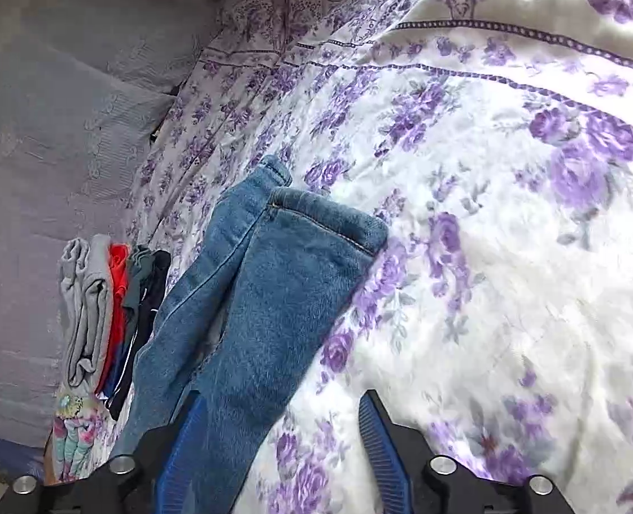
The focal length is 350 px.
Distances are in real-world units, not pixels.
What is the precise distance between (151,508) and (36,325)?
3.767 feet

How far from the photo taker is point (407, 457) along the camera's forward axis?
0.074 metres

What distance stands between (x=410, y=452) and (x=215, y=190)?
47.1 centimetres

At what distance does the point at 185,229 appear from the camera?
570 mm

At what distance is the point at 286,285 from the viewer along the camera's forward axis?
162 mm

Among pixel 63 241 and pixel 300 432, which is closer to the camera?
pixel 300 432

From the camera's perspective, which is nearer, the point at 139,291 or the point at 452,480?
the point at 452,480

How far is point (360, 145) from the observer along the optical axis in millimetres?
196

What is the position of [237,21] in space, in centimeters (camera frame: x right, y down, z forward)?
(-14.1, -48.2, 56.8)

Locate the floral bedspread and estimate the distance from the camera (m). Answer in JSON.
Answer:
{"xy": [537, 293], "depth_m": 0.078}

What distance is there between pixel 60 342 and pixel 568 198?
1237mm

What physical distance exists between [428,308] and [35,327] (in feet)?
3.859

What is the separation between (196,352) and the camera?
21.3 cm

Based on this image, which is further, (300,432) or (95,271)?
(95,271)

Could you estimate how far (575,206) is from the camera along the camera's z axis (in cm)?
7.5

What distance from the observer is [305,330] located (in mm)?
147

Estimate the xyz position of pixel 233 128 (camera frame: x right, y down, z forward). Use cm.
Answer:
(-13.1, -21.6, 53.7)

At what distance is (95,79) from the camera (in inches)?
23.01
